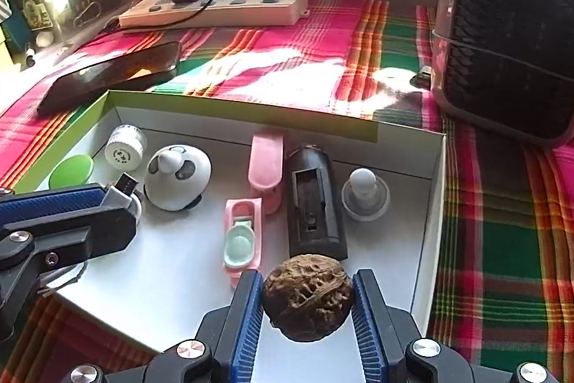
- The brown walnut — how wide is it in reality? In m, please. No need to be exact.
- 0.03 m
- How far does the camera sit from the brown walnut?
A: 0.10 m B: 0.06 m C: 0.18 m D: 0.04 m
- A
